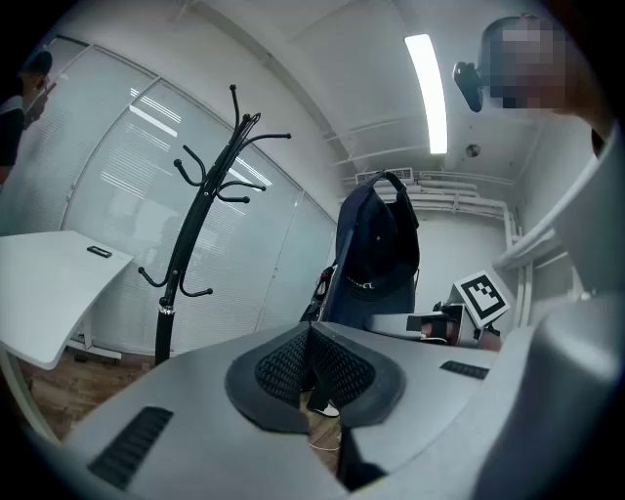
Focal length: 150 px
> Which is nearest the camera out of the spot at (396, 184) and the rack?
spot at (396, 184)
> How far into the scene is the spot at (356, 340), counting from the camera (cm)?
7.5
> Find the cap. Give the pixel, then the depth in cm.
(382, 243), 21.4 cm
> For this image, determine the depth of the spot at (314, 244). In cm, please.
224.1
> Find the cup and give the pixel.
cup not visible
